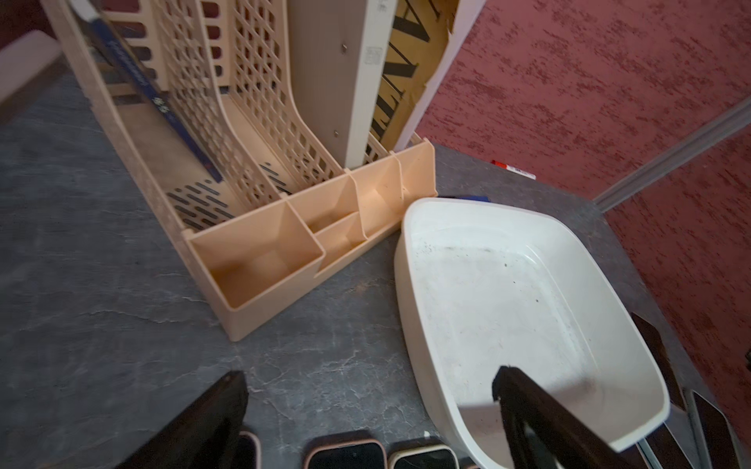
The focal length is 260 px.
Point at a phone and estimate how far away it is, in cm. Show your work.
Location: (363, 453)
Edges: (309, 453), (385, 453)
Apparent size = 385 - 309 = 76 px
True size ≈ 6.8 cm
Depth = focal length * true size / apparent size = 260 * 6.8 / 76 = 23.3 cm
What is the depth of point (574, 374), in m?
0.39
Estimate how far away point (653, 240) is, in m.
0.67
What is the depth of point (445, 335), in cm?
34.0
